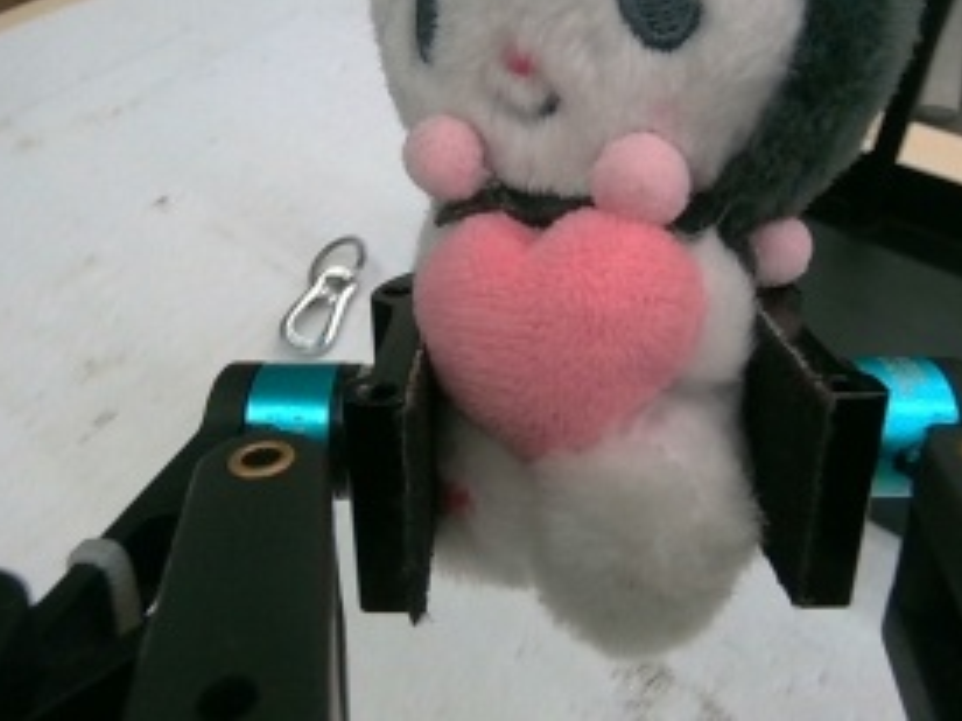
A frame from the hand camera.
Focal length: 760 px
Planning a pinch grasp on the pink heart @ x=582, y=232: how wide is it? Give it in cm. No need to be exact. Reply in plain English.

Close to 3 cm.

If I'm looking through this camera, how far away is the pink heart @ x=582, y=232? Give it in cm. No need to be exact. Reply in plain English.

About 8 cm from the camera.

